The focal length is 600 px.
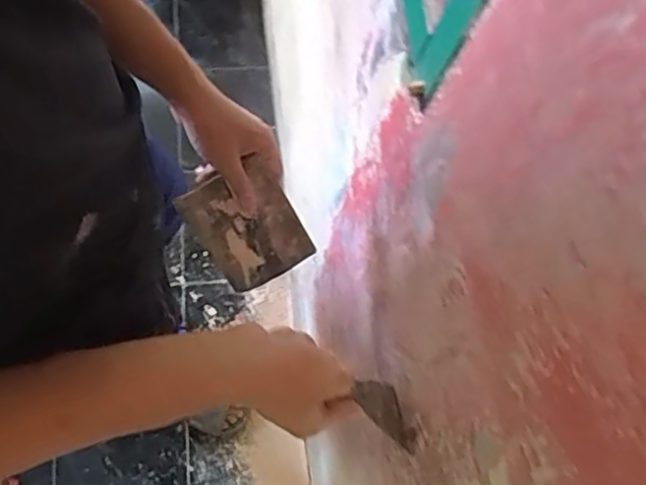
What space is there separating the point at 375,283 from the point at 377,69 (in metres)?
0.232

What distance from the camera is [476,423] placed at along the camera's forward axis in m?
0.446

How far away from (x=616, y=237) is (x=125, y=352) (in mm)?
298

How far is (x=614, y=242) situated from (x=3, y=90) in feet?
1.260

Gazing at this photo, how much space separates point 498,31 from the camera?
0.395 meters

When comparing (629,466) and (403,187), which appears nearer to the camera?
(629,466)

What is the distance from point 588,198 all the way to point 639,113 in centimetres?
4.8

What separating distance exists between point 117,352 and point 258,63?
151.4cm

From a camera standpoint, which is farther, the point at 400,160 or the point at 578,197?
the point at 400,160

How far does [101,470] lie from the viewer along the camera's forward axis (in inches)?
50.76

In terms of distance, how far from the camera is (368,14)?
66.5 centimetres

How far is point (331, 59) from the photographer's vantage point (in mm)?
859

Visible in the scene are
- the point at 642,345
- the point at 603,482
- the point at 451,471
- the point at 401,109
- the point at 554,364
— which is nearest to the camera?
the point at 642,345

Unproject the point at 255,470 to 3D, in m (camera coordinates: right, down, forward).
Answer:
(-0.158, 0.524, 1.343)

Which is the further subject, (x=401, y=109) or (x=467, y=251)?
(x=401, y=109)

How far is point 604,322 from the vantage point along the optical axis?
303 millimetres

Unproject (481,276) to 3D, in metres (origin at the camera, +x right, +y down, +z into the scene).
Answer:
(0.106, 0.024, 0.430)

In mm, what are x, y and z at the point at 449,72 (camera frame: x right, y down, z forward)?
(91, -125, 469)

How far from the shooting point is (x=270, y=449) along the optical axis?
53.34 inches

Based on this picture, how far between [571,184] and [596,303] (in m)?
0.060

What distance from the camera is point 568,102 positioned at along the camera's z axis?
0.324 m

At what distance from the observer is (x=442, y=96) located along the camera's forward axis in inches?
19.02

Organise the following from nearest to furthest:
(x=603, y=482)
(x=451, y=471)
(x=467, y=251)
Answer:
(x=603, y=482), (x=467, y=251), (x=451, y=471)
